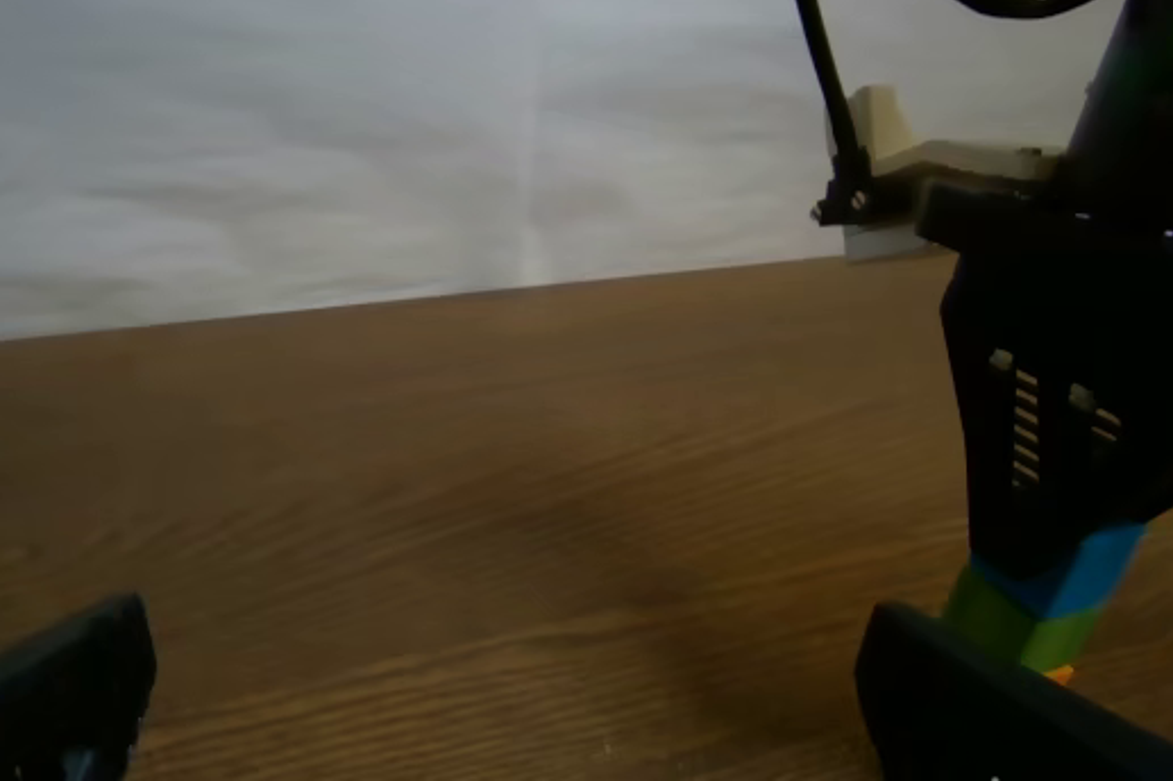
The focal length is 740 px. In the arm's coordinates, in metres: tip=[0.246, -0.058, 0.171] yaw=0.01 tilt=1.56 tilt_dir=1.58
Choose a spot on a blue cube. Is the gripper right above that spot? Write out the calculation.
Blue cube: pixel (1081, 570)
Spot straight below the gripper: below the image
Gap right in the image ≈ 0.148 m
Gap up in the image ≈ 0.086 m
Image right, in the arm's axes = (cos(yaw), sin(yaw)) = (cos(0.01), sin(0.01)) = (1.000, 0.010)
Image up, in the arm's axes = (-sin(yaw), cos(yaw)) = (-0.010, 1.000)
Move = gap right * image right + gap up * image up = 0.148 * (1.000, 0.010) + 0.086 * (-0.010, 1.000) = (0.147, 0.087) m
Target = tip + move = (0.246, -0.058) + (0.147, 0.087) = (0.393, 0.029) m
Length of the move = sqrt(0.147^2 + 0.087^2) = 0.171 m
Lined up (within 0.02 m)? 0.171 >= 0.02, so no
